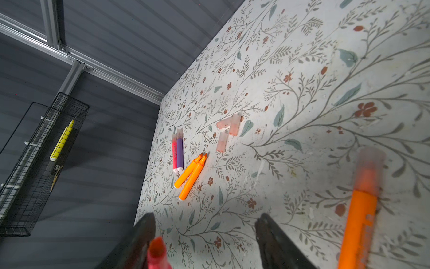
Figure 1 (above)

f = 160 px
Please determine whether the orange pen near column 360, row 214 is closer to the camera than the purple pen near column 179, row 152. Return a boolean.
true

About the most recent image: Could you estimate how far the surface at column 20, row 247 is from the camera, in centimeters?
Close to 43.5cm.

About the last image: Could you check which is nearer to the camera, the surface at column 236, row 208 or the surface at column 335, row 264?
The nearer one is the surface at column 335, row 264.

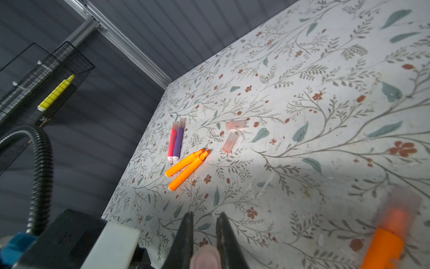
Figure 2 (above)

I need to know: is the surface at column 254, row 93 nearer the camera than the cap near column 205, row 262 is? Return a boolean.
false

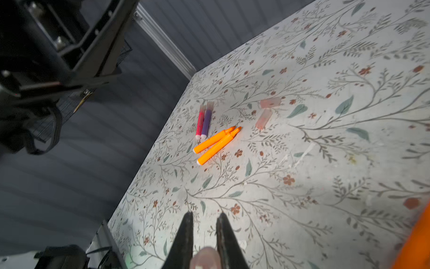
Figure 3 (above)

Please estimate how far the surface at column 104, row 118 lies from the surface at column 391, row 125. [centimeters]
Best guess: 72.8cm.

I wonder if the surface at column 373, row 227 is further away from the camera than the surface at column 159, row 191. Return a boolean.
false

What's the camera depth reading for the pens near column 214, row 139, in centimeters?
It's 36.2cm away.

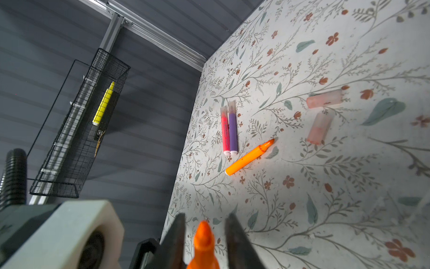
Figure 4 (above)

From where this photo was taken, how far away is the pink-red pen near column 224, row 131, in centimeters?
Looks like 37.8cm.

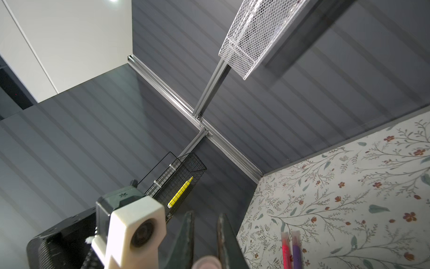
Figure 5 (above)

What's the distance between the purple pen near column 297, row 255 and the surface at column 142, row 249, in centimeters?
I get 40.2cm.

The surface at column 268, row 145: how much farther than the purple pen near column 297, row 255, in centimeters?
That's about 36.3cm.

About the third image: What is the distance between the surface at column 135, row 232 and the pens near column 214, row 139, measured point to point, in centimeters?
Roughly 29.2cm.

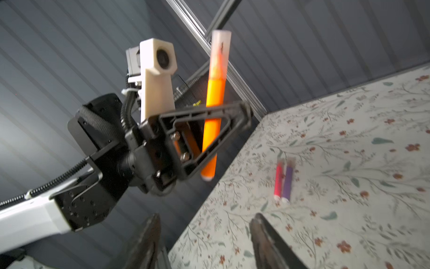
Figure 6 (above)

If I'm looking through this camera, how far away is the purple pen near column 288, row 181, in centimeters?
Its depth is about 40.6cm.

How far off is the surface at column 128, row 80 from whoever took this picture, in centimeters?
The surface at column 128, row 80 sits about 17.1cm away.

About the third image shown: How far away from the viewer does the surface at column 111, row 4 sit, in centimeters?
That's 10.0cm.

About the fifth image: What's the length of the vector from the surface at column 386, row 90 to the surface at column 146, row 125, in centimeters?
Around 82.8cm, point to point.

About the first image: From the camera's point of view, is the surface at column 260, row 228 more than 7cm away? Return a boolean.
true

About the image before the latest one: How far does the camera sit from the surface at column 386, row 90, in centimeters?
About 42.2cm.

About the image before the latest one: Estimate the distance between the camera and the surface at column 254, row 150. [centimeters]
Maybe 80.5cm.

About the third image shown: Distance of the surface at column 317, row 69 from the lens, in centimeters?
The depth is 29.3cm.

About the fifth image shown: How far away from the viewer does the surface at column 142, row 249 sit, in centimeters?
Approximately 10.8cm.

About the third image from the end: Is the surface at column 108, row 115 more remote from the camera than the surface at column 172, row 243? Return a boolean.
true

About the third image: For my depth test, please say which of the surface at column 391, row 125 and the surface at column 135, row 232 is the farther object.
The surface at column 135, row 232 lies farther out.

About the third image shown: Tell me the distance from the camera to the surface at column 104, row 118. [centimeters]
It's 57.6cm away.

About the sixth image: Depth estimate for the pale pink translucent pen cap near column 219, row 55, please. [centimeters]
Maybe 13.1cm.

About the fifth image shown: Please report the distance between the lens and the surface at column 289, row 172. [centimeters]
It's roughly 64.3cm from the lens.

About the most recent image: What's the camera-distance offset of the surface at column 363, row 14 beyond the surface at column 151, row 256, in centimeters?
Roughly 34.0cm.

